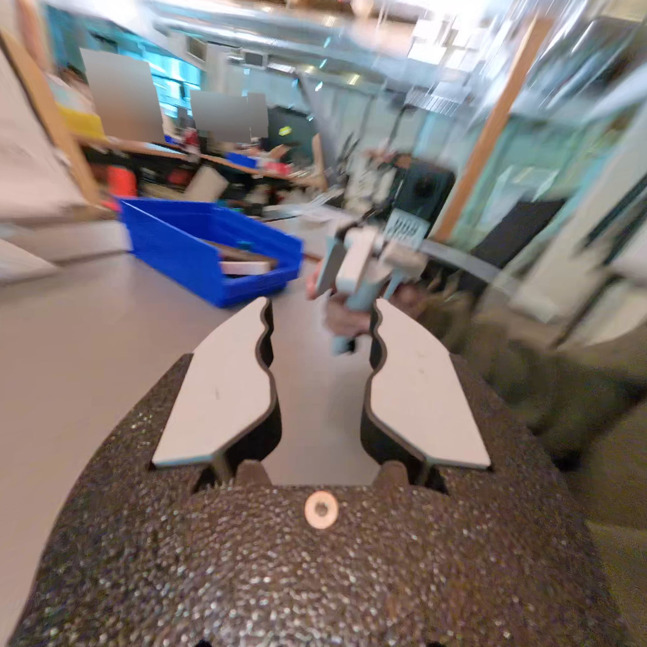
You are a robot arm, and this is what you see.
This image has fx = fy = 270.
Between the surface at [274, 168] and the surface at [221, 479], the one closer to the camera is the surface at [221, 479].
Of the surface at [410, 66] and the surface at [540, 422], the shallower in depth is the surface at [540, 422].
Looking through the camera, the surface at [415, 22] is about 426 cm away.
